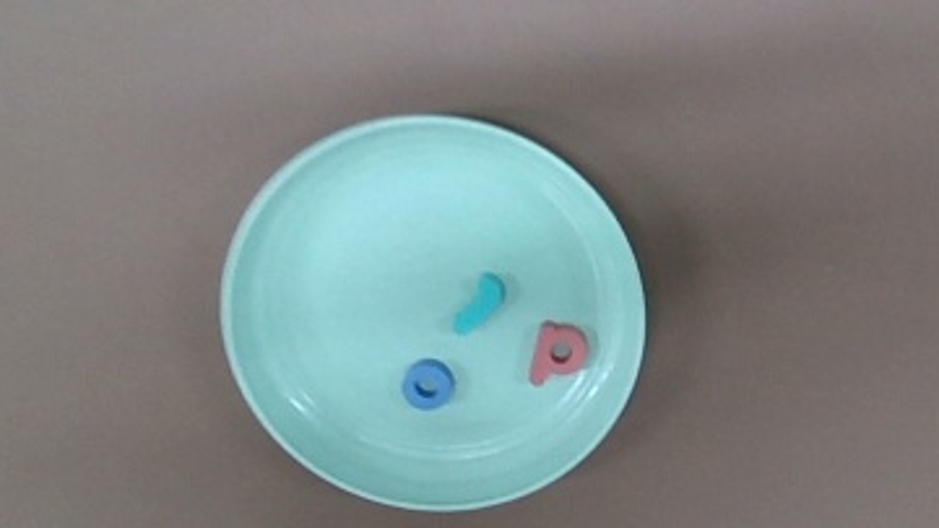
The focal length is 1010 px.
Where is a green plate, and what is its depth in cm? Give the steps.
Position in the image: (360, 256)
Endpoints: (222, 313), (643, 313)
Size in the image = 643 - 222 = 421 px
Physical size ≈ 19.7 cm
Depth = focal length * physical size / size in the image = 1010 * 19.7 / 421 = 47.3 cm
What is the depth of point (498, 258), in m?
0.488
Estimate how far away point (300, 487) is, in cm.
52.2
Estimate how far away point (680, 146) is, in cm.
47.9
